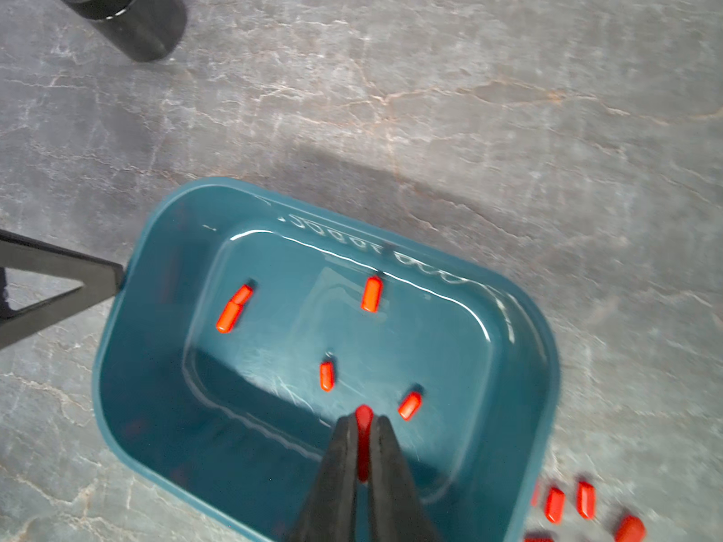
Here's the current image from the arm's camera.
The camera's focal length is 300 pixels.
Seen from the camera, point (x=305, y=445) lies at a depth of 221 mm.
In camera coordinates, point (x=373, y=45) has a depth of 242 mm.
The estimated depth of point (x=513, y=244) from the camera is 220 mm.
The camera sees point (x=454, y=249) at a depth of 224 mm.
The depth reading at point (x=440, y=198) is 228 mm.
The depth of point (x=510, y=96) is 227 mm.
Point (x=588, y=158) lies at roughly 218 mm from the camera.
